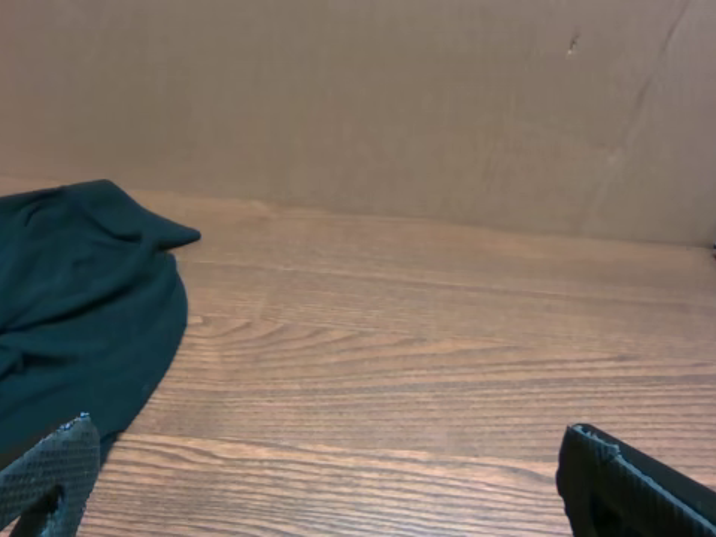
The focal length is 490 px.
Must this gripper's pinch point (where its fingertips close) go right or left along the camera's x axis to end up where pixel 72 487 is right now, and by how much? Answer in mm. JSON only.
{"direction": "left", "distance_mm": 45}

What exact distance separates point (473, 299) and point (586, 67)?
288mm

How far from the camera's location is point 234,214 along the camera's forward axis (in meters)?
0.57

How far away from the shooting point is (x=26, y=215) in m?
0.44

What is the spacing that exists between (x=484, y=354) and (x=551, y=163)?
12.00 inches

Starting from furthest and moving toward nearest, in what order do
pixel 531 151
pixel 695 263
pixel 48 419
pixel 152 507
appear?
pixel 695 263
pixel 531 151
pixel 48 419
pixel 152 507

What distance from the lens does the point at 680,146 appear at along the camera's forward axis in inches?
23.45

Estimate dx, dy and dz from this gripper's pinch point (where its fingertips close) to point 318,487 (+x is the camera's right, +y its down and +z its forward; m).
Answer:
(-0.017, 0.091, 0.180)

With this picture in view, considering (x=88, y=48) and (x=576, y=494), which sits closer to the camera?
(x=576, y=494)

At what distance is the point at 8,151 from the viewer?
1.818ft

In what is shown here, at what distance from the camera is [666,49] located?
531mm

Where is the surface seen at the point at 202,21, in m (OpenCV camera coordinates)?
(-0.160, -0.253, 0.487)

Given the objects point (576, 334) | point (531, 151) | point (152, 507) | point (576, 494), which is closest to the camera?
point (576, 494)

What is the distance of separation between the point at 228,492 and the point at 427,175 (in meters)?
0.44

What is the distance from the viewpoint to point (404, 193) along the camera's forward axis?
61.1 centimetres

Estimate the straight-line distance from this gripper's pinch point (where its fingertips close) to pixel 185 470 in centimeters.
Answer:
21.4

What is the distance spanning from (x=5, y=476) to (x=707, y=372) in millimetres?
511

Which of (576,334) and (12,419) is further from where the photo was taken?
(576,334)

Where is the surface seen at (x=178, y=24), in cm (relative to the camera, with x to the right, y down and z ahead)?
(-18.5, -25.0, 48.7)

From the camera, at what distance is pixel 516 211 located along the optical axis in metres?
0.63

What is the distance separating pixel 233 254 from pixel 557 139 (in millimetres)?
397

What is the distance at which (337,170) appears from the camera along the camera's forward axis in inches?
23.21

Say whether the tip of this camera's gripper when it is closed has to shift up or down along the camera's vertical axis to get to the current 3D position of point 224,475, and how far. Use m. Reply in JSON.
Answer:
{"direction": "down", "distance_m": 0.084}

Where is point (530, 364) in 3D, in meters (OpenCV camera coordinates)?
(0.140, 0.079, 0.403)

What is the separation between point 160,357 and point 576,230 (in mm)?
546

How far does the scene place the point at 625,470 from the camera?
77 millimetres
